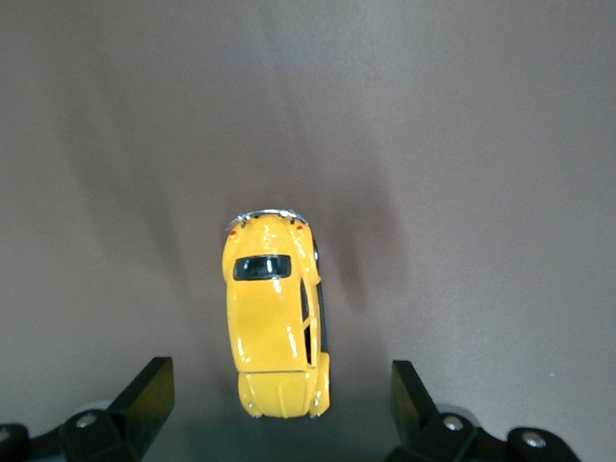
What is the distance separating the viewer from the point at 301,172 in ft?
0.623

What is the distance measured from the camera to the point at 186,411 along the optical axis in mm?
220

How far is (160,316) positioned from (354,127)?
14.9 cm

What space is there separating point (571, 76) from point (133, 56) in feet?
0.696

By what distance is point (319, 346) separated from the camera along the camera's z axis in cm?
17.7

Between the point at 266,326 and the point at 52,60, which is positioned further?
the point at 52,60

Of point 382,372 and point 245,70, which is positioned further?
point 382,372

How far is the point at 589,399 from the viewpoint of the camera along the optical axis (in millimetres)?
196

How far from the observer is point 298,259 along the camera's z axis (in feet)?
0.551

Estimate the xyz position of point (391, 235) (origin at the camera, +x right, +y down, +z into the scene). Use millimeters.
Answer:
(41, 1, 191)

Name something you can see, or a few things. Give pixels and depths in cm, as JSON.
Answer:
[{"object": "car", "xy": [277, 322], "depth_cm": 16.4}]

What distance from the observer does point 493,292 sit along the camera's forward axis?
19.1cm

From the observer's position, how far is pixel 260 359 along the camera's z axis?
0.549 feet

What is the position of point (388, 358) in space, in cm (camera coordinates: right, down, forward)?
(4.2, 6.9, 20.2)

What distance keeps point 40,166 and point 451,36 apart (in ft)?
0.733

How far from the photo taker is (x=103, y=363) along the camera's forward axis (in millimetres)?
220

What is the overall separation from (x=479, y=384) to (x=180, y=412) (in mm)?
172

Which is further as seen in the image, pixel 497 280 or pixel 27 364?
pixel 27 364
